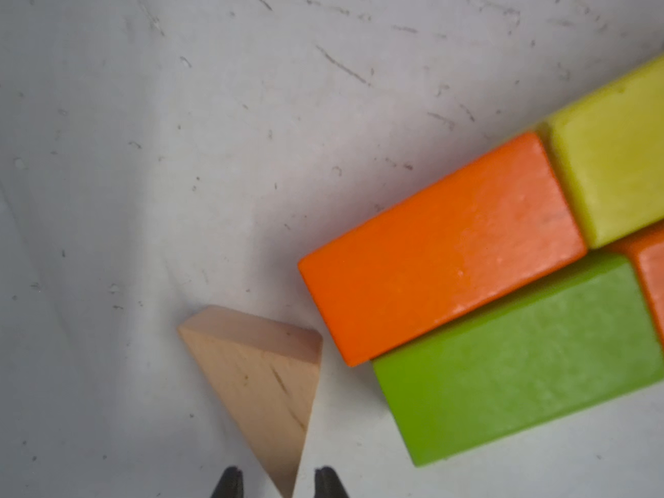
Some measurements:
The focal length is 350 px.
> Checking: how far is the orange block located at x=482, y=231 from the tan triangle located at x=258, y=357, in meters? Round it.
0.06 meters
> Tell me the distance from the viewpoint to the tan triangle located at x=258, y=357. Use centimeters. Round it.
9 centimeters
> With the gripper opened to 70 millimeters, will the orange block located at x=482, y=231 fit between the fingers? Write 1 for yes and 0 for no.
1
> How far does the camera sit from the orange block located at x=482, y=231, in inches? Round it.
3 inches
